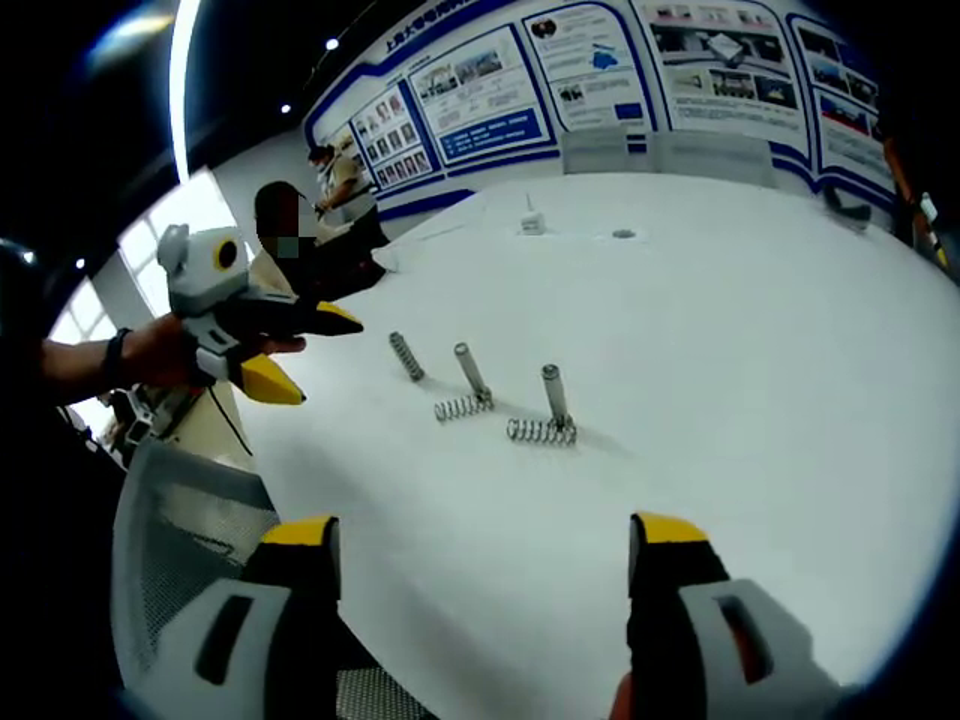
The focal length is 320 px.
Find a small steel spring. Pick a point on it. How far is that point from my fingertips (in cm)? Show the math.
Where the fingertips would meet: at (494, 516), depth ≈ 12.5 cm
Small steel spring: at (465, 405), depth ≈ 28.1 cm
Forward = object depth - fingertip depth = 28.1 - 12.5 = 15.6 cm
Right of the fingertips ≈ -2.2 cm
Down from the fingertips ≈ -3.2 cm
Straight-line distance = sqrt(forward^2 + right^2 + down^2) = sqrt(15.6^2 + (-2.2)^2 + (-3.2)^2) = 16.1 cm
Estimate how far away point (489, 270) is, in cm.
48.1
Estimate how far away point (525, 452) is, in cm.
22.7
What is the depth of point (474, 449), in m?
0.244
